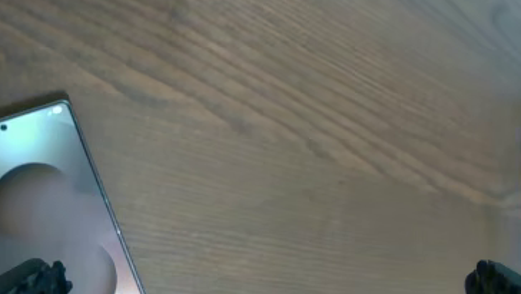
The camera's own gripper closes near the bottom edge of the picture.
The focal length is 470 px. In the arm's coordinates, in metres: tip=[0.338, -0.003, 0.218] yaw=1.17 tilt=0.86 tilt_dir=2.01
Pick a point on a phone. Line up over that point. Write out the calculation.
Phone: pixel (13, 167)
Where the gripper would land: (32, 222)
Offset right in the image ≈ -0.012 m
Offset up in the image ≈ 0.032 m
Image right, in the arm's axes = (cos(yaw), sin(yaw)) = (cos(1.17), sin(1.17)) = (0.390, 0.921)
Image up, in the arm's axes = (-sin(yaw), cos(yaw)) = (-0.921, 0.390)
Move = offset right × image right + offset up × image up = -0.012 × (0.390, 0.921) + 0.032 × (-0.921, 0.390) = (-0.034, 0.001) m
New position = tip + move = (0.338, -0.003) + (-0.034, 0.001) = (0.304, -0.002) m
Distance to move = √((-0.034)² + 0.001²) = 0.034 m
Lined up already (within 0.02 m)? 0.034 ≥ 0.02, so no
